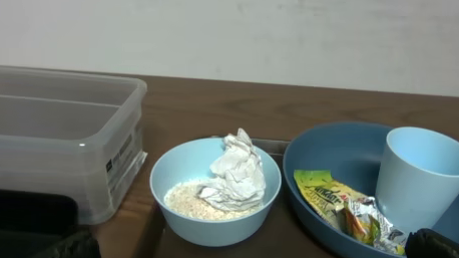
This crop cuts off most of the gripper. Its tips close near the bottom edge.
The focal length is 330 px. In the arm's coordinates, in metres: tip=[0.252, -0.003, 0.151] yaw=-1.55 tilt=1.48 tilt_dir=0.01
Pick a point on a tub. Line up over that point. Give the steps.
Tub: at (29, 143)
Where the gripper would land: below the image
Error right in the image ≈ -0.161 m
Error up in the image ≈ 0.140 m
Image right, in the arm's axes = (cos(yaw), sin(yaw)) = (cos(-1.55), sin(-1.55)) = (0.021, -1.000)
Image up, in the arm's axes = (-sin(yaw), cos(yaw)) = (1.000, 0.021)
Move = error right · image right + error up · image up = -0.161 · (0.021, -1.000) + 0.140 · (1.000, 0.021) = (0.137, 0.164) m
New position = tip + move = (0.252, -0.003) + (0.137, 0.164) = (0.389, 0.161) m
Distance to move = √(0.137² + 0.164²) = 0.214 m
Lined up before the move (within 0.02 m)? 0.214 ≥ 0.02, so no
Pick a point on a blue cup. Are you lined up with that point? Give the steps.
Blue cup: at (426, 188)
Where the gripper would land: below the image
Error right in the image ≈ 0.149 m
Error up in the image ≈ 0.136 m
Image right, in the arm's axes = (cos(yaw), sin(yaw)) = (cos(-1.55), sin(-1.55)) = (0.021, -1.000)
Image up, in the arm's axes = (-sin(yaw), cos(yaw)) = (1.000, 0.021)
Move = error right · image right + error up · image up = 0.149 · (0.021, -1.000) + 0.136 · (1.000, 0.021) = (0.139, -0.146) m
New position = tip + move = (0.252, -0.003) + (0.139, -0.146) = (0.391, -0.149) m
Distance to move = √(0.139² + (-0.146)²) = 0.202 m
Lined up (within 0.02 m)? 0.202 ≥ 0.02, so no
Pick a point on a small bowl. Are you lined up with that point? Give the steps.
Small bowl: at (214, 231)
Where the gripper would land: below the image
Error right in the image ≈ -0.018 m
Error up in the image ≈ 0.119 m
Image right, in the arm's axes = (cos(yaw), sin(yaw)) = (cos(-1.55), sin(-1.55)) = (0.021, -1.000)
Image up, in the arm's axes = (-sin(yaw), cos(yaw)) = (1.000, 0.021)
Move = error right · image right + error up · image up = -0.018 · (0.021, -1.000) + 0.119 · (1.000, 0.021) = (0.119, 0.020) m
New position = tip + move = (0.252, -0.003) + (0.119, 0.020) = (0.371, 0.017) m
Distance to move = √(0.119² + 0.020²) = 0.121 m
Lined up (within 0.02 m)? 0.121 ≥ 0.02, so no
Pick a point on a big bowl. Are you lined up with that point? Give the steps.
Big bowl: at (345, 151)
Where the gripper would land: below the image
Error right in the image ≈ 0.125 m
Error up in the image ≈ 0.259 m
Image right, in the arm's axes = (cos(yaw), sin(yaw)) = (cos(-1.55), sin(-1.55)) = (0.021, -1.000)
Image up, in the arm's axes = (-sin(yaw), cos(yaw)) = (1.000, 0.021)
Move = error right · image right + error up · image up = 0.125 · (0.021, -1.000) + 0.259 · (1.000, 0.021) = (0.262, -0.120) m
New position = tip + move = (0.252, -0.003) + (0.262, -0.120) = (0.514, -0.123) m
Distance to move = √(0.262² + (-0.120)²) = 0.288 m
Lined up (within 0.02 m)? 0.288 ≥ 0.02, so no
